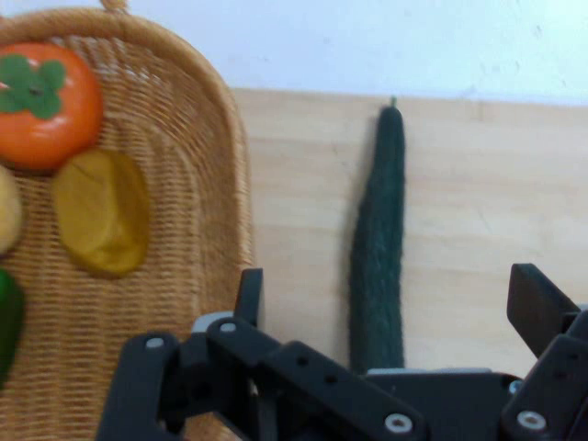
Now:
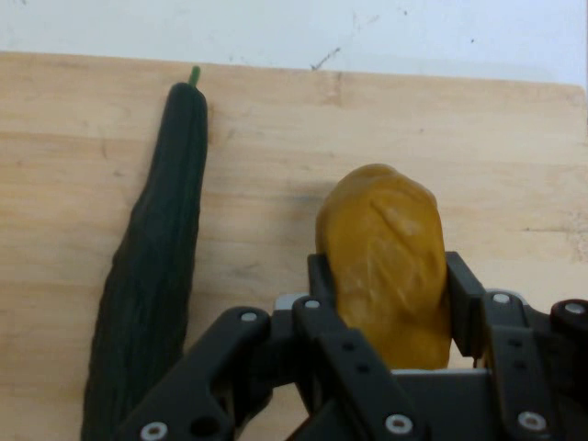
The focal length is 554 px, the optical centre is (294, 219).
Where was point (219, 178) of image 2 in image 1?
[408, 166]
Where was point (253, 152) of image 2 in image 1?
[428, 150]
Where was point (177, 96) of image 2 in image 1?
[385, 114]
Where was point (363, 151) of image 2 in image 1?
[501, 149]
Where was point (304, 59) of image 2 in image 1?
[451, 92]
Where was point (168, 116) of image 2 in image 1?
[381, 126]
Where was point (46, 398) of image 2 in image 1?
[315, 292]
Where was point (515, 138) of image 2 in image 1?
out of view
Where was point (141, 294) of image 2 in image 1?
[382, 225]
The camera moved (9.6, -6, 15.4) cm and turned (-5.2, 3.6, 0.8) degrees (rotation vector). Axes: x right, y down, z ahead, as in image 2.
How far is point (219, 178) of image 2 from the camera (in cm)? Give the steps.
Match in image 1: (408, 166)
Lens distortion: small
Corrected for the turn = (408, 166) rotated by (5.2, -3.6, -0.8) degrees = (372, 114)
Disparity in x = 372 - 219 = 153 px
Pixels from centre = 372 - 294 = 78 px
Depth = (focal length * move right - pixels from centre * move ahead) / disparity = (554 * 9.6 - 78 * 15.4) / 153 = (5318.4 - 1201.2) / 153 = 4117.2 / 153 = 26.9 cm
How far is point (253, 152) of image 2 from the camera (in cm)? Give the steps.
Match in image 1: (428, 150)
Lens distortion: small
Corrected for the turn = (428, 150) rotated by (5.2, -3.6, -0.8) degrees = (392, 98)
Disparity in x = 392 - 253 = 139 px
Pixels from centre = 392 - 294 = 98 px
Depth = (focal length * move right - pixels from centre * move ahead) / disparity = (554 * 9.6 - 98 * 15.4) / 139 = (5318.4 - 1509.2) / 139 = 3809.2 / 139 = 27.4 cm
